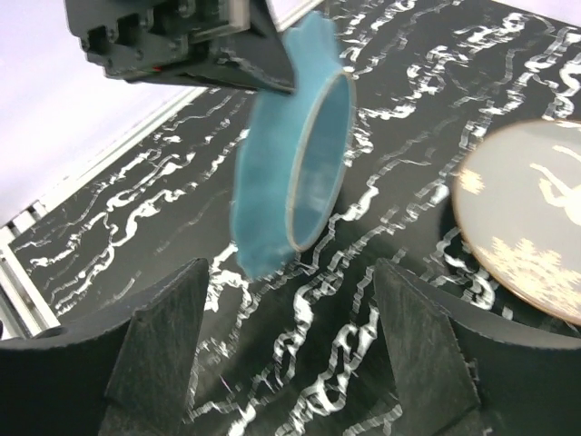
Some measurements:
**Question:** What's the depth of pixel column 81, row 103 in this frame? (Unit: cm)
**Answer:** 48.0cm

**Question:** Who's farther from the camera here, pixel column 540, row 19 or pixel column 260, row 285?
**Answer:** pixel column 540, row 19

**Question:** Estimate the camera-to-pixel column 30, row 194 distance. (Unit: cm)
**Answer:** 46.6cm

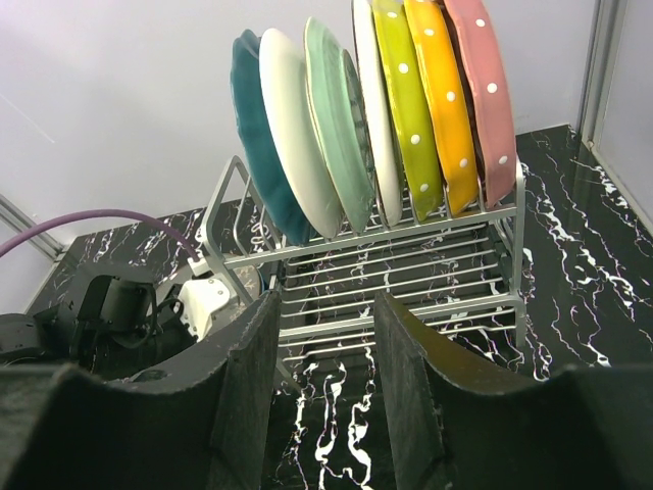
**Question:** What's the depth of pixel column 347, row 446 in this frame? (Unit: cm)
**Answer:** 45.2cm

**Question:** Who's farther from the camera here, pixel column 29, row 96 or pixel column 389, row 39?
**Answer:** pixel column 29, row 96

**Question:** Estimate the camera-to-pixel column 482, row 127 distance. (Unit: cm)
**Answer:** 27.5cm

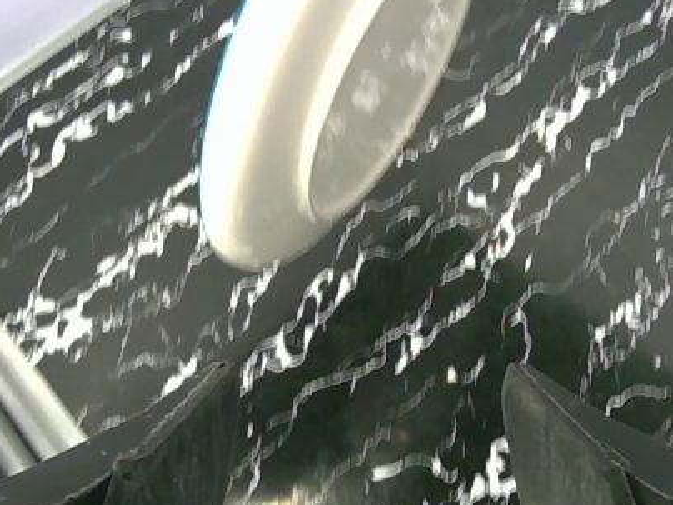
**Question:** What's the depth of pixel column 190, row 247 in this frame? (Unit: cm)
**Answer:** 49.1cm

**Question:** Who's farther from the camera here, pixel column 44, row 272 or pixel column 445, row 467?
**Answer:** pixel column 44, row 272

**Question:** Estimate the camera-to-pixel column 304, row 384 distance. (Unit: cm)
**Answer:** 42.2cm

